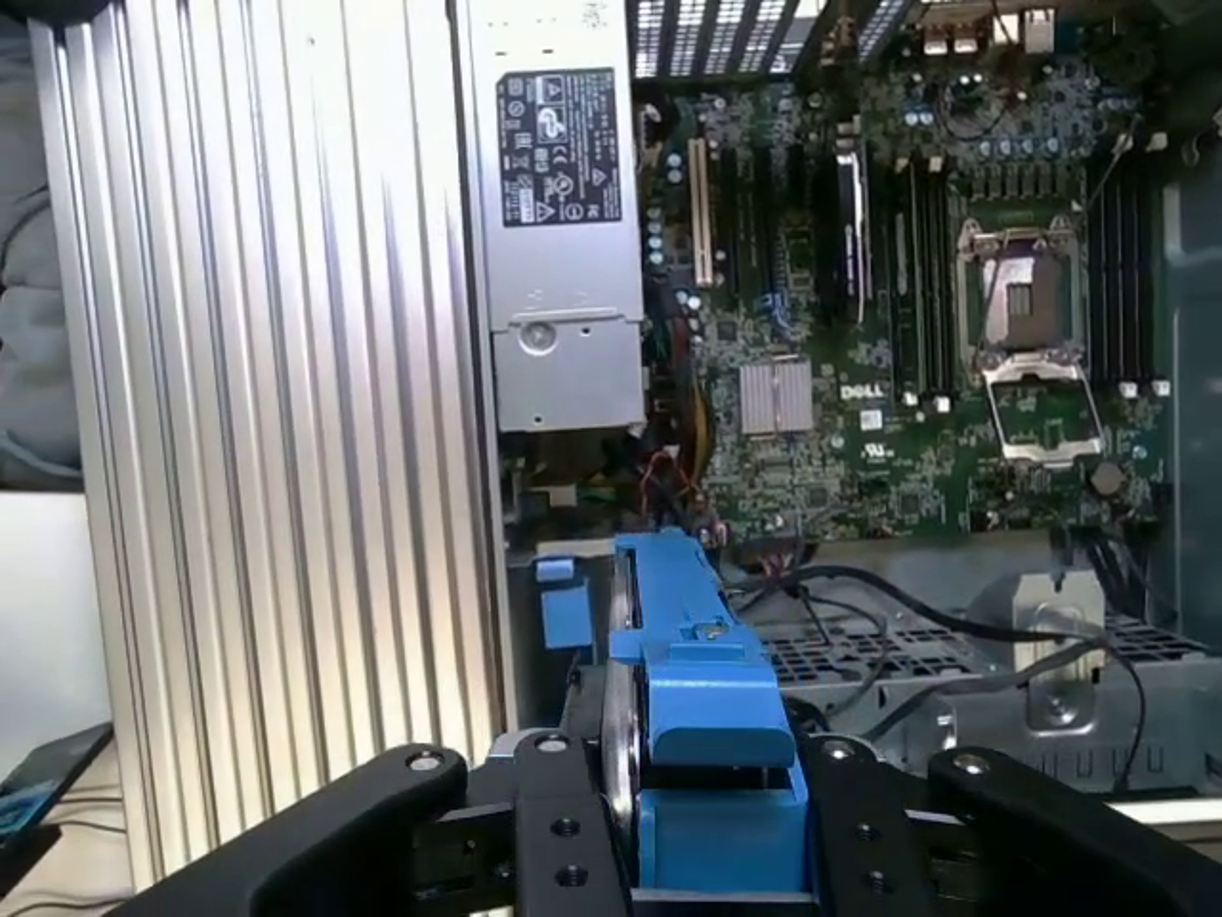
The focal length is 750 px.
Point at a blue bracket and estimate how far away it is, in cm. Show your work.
Pixel: (562, 581)
Edges: (559, 558), (571, 647)
Size in the image = √((571 − 559)² + (647 − 558)²) = 90 px
Actual size ≈ 4.1 cm
Depth = focal length × actual size ÷ size in the image = 750 × 4.1 ÷ 90 = 34.2 cm
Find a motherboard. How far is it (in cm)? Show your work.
Pixel: (905, 272)
Edges: (656, 313), (1159, 281)
Size in the image = √((1159 − 656)² + (313 − 281)²) = 504 px
Actual size ≈ 31.7 cm
Depth = focal length × actual size ÷ size in the image = 750 × 31.7 ÷ 504 = 47.2 cm
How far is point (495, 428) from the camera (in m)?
0.322
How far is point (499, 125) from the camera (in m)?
0.313
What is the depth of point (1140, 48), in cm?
45.3
